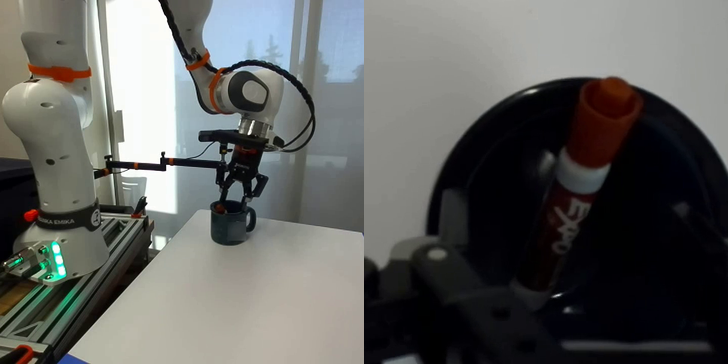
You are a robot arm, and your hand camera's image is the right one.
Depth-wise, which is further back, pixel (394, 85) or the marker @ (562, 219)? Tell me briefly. Between pixel (394, 85) and the marker @ (562, 219), the one lying at greater depth is pixel (394, 85).
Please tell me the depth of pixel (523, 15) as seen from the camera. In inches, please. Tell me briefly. From the lens, pixel (523, 15) is about 10.4in away.
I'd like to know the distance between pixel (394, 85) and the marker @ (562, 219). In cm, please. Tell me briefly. The 3D distance between pixel (394, 85) and the marker @ (562, 219) comes to 10.8cm.
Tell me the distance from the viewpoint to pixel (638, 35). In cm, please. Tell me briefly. From the viewpoint of this photo, pixel (638, 35) is 28.0cm away.
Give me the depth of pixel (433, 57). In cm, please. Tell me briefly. The camera sees pixel (433, 57) at a depth of 25.5cm.
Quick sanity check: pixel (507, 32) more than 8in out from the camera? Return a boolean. True
